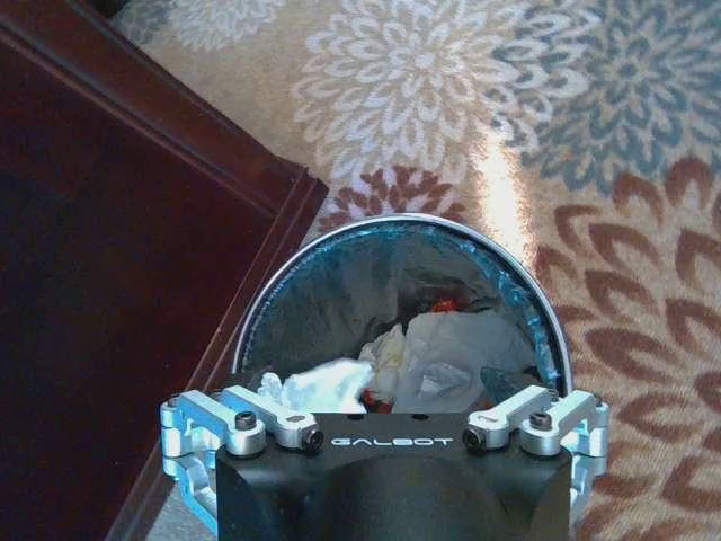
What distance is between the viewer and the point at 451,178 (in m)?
0.67

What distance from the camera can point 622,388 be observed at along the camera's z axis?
494 mm

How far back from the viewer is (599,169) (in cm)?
60.2

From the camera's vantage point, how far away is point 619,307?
524mm

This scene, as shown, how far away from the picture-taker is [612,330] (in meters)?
0.52

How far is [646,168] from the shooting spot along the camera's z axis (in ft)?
1.91

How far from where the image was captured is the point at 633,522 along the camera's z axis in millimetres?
451

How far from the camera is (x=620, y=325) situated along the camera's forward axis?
0.52m
